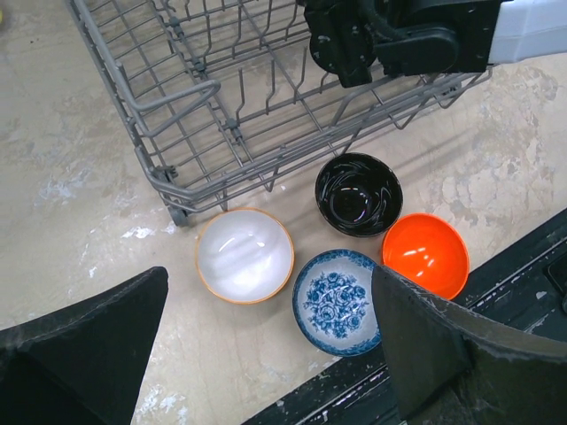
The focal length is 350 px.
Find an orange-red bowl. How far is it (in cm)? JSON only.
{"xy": [423, 248], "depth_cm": 45.3}
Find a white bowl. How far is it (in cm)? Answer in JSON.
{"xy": [244, 247], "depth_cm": 43.4}
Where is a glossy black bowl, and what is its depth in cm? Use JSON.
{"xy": [359, 197], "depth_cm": 47.3}
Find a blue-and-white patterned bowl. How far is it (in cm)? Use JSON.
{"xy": [333, 310], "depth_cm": 43.0}
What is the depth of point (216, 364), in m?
0.404
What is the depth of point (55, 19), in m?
0.510
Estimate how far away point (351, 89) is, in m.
0.545
